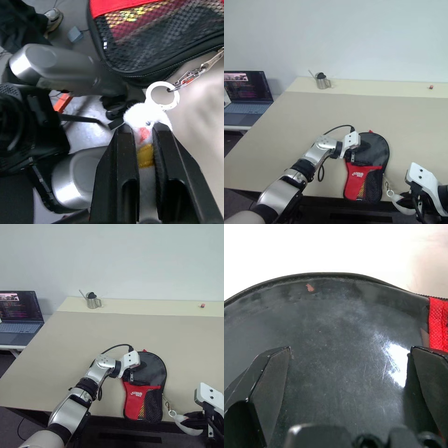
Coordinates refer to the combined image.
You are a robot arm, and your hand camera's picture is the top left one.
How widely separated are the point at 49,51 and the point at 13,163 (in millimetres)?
225

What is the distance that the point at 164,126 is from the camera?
0.284 ft

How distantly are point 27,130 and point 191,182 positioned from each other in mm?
265

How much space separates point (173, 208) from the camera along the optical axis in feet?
0.22

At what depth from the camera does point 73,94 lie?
0.49 m

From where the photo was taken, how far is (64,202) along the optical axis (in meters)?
0.31

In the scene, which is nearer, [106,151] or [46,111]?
[106,151]

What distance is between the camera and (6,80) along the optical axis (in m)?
0.36

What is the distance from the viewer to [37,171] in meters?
0.30

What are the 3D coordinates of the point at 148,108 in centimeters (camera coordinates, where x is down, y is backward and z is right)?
(-0.2, -9.7, 2.0)

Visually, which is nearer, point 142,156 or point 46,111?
point 142,156

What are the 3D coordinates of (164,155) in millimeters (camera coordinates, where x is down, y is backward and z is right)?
(16, -68, 20)

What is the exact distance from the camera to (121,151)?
7.2 cm

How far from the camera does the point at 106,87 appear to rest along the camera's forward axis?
54.5cm

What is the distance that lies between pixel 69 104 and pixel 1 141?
0.79m

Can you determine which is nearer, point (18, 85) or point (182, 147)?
point (182, 147)
